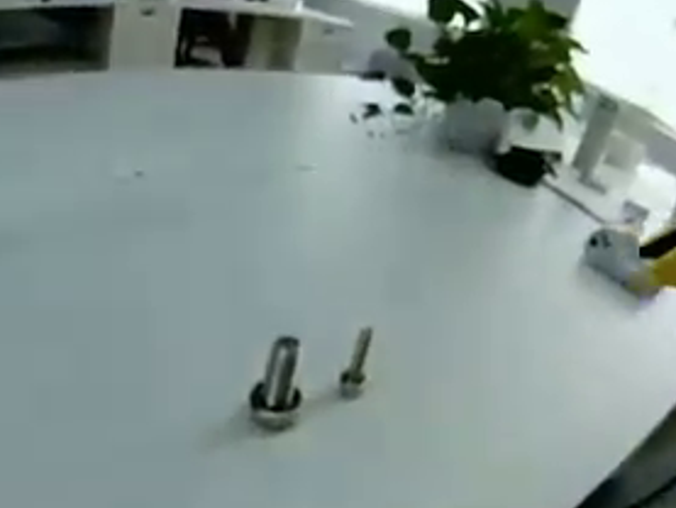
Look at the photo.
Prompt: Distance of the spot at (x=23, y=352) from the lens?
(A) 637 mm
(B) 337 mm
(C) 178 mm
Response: (B) 337 mm

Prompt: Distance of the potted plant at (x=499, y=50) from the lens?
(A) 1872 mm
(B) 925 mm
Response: (B) 925 mm

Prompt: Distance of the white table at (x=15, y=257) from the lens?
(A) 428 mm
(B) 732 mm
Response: (A) 428 mm

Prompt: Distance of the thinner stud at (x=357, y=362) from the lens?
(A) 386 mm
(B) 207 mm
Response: (A) 386 mm

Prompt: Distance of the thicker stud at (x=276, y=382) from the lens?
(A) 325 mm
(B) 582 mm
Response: (A) 325 mm

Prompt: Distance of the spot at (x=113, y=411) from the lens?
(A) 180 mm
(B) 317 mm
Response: (B) 317 mm

